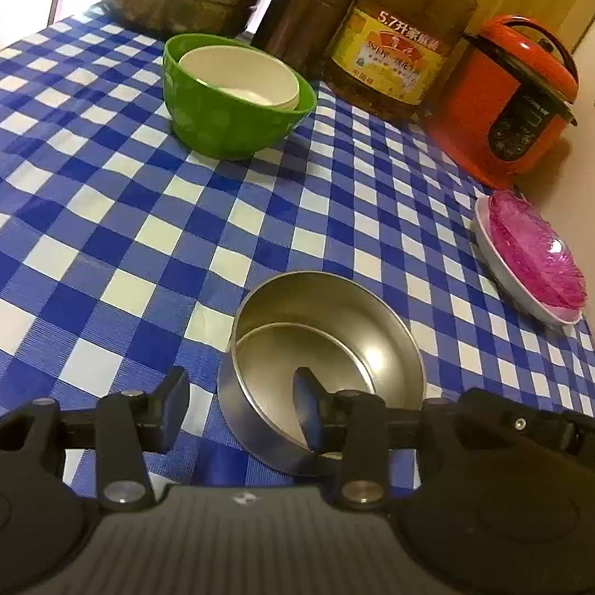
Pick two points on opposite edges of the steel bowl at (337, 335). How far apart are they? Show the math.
Actual size ≈ 10.9 cm
Edges: (226, 422), (392, 310)
Size in pixels = √((392 - 226)² + (422 - 310)²) = 200 px
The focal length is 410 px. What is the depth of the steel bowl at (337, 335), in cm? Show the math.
Depth = focal length × actual size / size in pixels = 410 × 10.9 / 200 = 22.3 cm
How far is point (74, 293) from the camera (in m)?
0.227
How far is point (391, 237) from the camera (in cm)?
37.7
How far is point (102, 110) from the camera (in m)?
0.350
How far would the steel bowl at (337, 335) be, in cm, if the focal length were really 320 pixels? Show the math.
Depth = focal length × actual size / size in pixels = 320 × 10.9 / 200 = 17.4 cm
